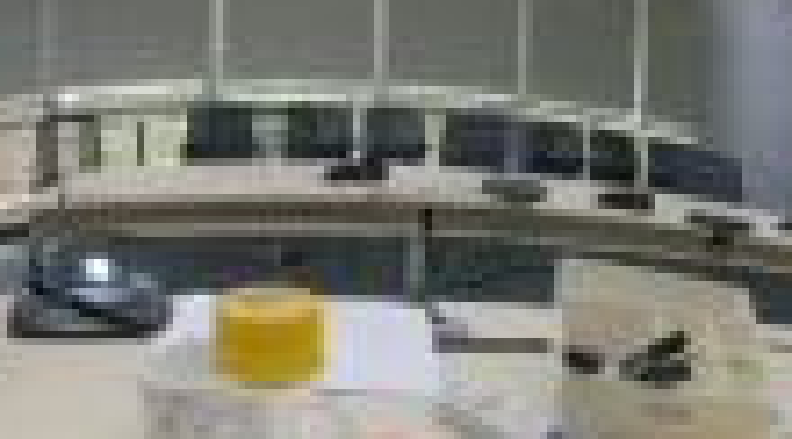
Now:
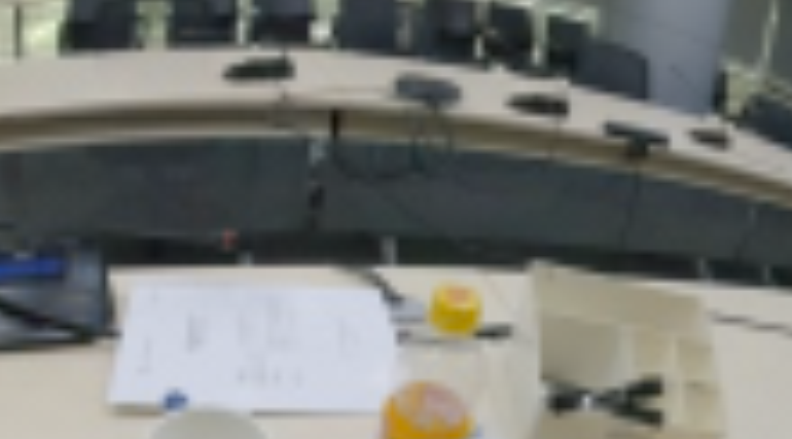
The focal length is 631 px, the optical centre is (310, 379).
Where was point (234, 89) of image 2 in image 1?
[329, 188]
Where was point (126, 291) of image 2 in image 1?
[182, 302]
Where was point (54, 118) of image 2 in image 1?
[159, 208]
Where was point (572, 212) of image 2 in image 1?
hidden
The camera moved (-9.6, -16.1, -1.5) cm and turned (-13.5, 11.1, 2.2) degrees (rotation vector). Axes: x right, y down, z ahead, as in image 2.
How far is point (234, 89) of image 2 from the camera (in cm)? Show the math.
In image 1: (329, 188)
Lens distortion: too large to triangulate
Depth ≈ 165.8 cm
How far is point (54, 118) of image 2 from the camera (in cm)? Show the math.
In image 1: (159, 208)
Lens distortion: too large to triangulate
Depth ≈ 152.8 cm
